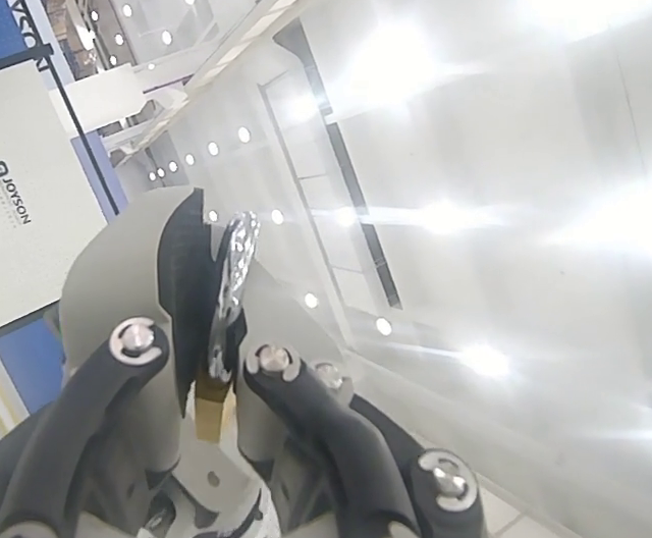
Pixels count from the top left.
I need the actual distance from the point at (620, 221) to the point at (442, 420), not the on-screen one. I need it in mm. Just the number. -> 3630
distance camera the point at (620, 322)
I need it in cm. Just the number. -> 418
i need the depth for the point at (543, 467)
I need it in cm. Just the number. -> 561
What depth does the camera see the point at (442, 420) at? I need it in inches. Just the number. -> 260
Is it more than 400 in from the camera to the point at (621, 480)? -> no
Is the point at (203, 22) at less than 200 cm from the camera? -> no
